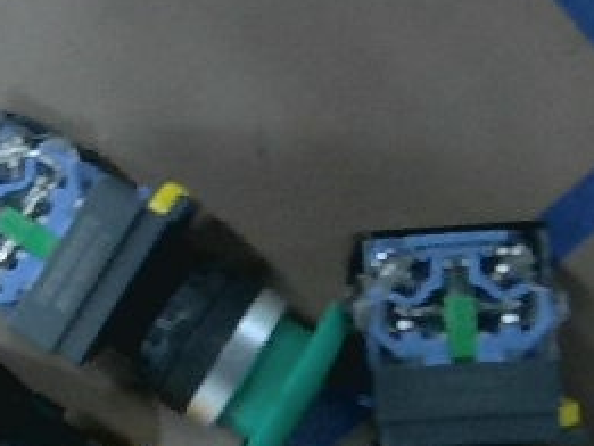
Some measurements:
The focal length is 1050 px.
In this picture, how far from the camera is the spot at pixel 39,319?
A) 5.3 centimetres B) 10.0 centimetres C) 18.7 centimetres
C
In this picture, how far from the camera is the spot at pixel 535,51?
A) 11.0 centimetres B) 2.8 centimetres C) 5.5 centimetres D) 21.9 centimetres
D
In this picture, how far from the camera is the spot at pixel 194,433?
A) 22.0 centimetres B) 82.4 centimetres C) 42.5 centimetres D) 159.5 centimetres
A
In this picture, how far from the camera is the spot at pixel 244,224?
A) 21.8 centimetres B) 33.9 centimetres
A
